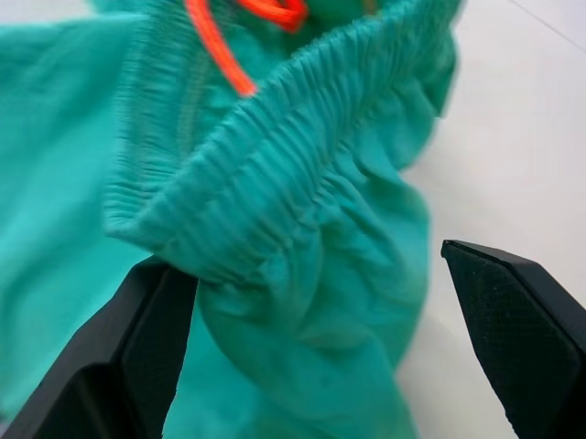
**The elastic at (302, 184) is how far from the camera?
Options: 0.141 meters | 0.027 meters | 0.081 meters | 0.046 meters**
0.081 meters

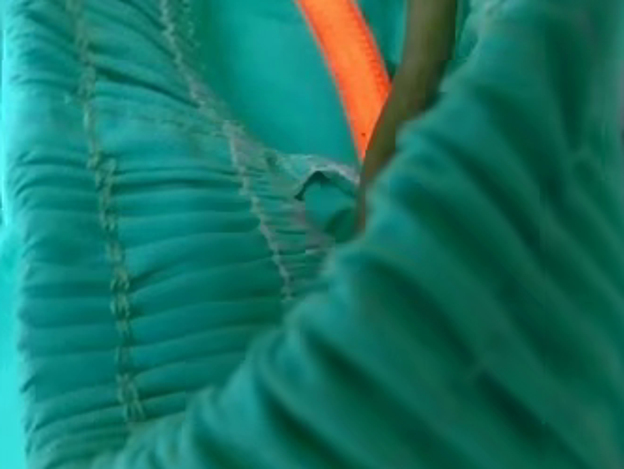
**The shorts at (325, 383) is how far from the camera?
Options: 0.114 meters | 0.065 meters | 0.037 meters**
0.065 meters

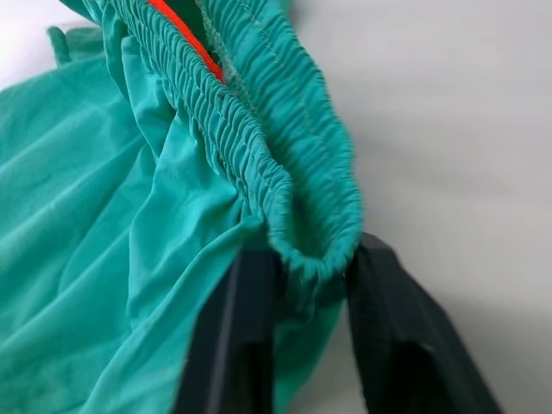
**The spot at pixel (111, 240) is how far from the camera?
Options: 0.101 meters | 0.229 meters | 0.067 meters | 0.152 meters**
0.152 meters

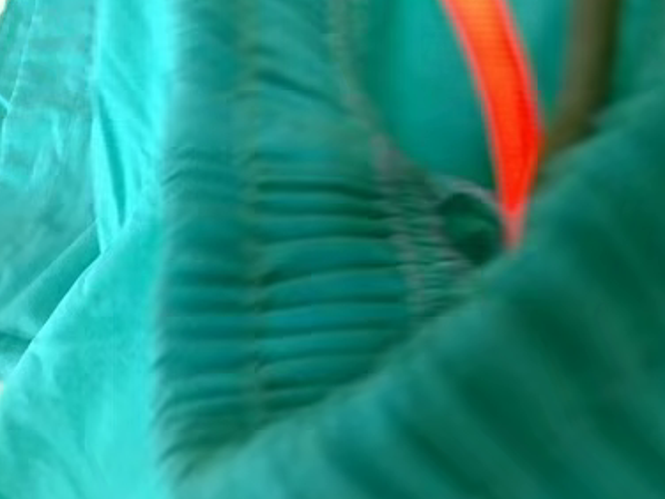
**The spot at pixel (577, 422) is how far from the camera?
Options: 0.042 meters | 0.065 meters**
0.065 meters

